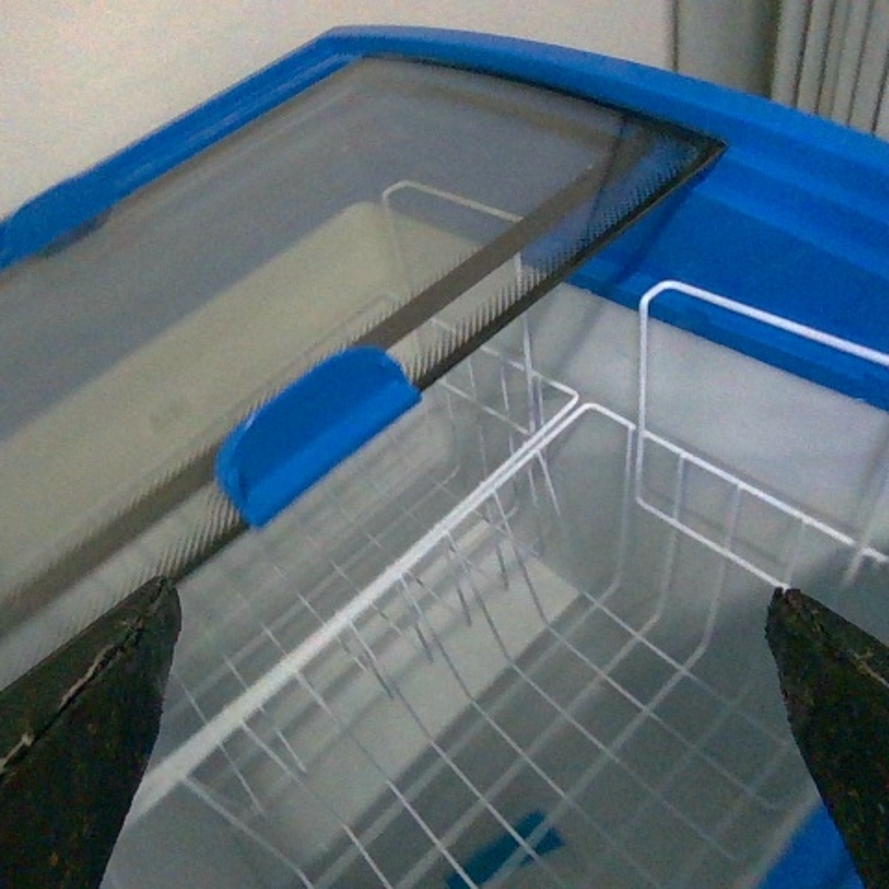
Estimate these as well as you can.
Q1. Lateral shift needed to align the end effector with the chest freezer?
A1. 0.139 m right

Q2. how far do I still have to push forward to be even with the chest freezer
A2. 0.283 m

